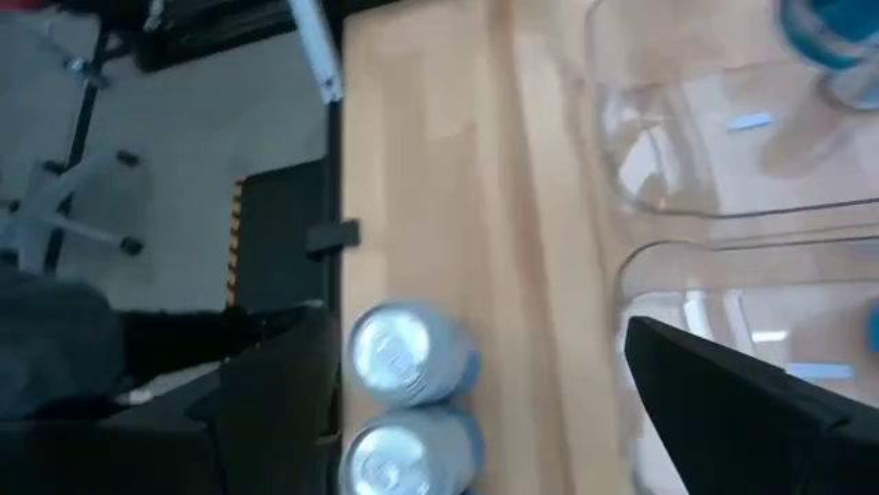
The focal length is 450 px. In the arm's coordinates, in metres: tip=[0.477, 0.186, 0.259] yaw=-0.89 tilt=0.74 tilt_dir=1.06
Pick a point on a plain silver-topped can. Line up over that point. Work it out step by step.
Plain silver-topped can: pixel (414, 358)
Where the gripper would land: (562, 375)
Error right in the picture ≈ -0.073 m
Error up in the picture ≈ 0.005 m
Picture right, in the arm's axes = (cos(yaw), sin(yaw)) = (cos(-0.89), sin(-0.89)) = (0.629, -0.777)
Picture up, in the arm's axes = (-sin(yaw), cos(yaw)) = (0.777, 0.629)
Move = error right × picture right + error up × picture up = -0.073 × (0.629, -0.777) + 0.005 × (0.777, 0.629) = (-0.042, 0.060) m
Target = tip + move = (0.477, 0.186) + (-0.042, 0.060) = (0.435, 0.246) m
Length of the move = √((-0.042)² + 0.060²) = 0.073 m
Lined up before the move (within 0.02 m)? 0.073 ≥ 0.02, so no
